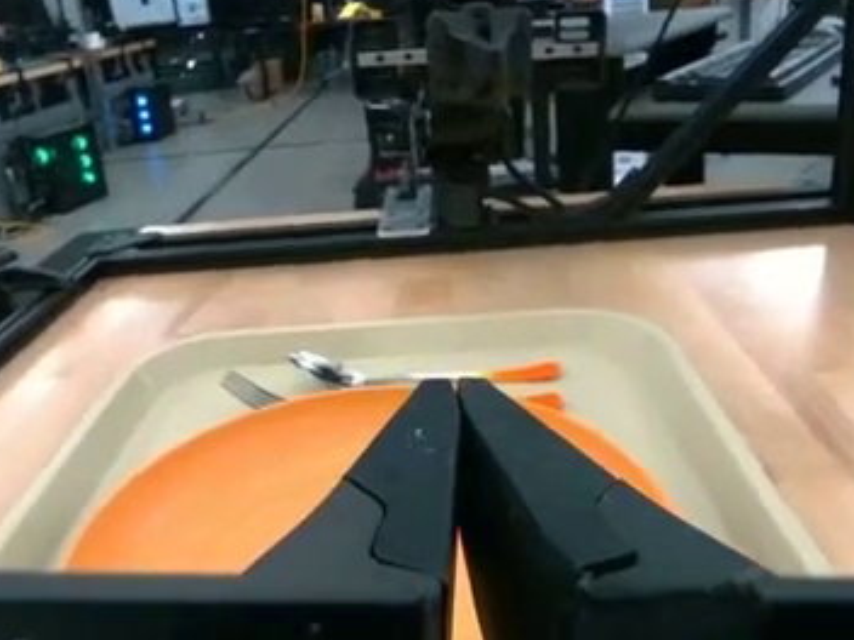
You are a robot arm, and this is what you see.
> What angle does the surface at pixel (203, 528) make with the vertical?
about 72 degrees
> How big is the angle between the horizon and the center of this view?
about 24 degrees
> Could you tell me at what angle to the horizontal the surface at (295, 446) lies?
about 32 degrees
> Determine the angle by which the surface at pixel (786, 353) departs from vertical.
about 90 degrees
